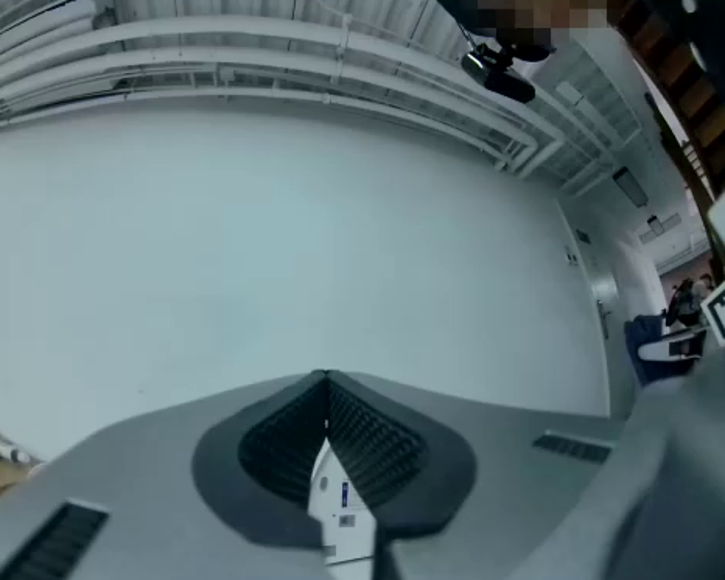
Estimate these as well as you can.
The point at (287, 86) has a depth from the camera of 97 cm.
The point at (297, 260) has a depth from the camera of 82 cm.
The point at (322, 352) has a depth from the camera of 76 cm.
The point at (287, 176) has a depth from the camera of 92 cm.
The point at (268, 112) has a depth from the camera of 101 cm.
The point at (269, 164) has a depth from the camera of 91 cm.
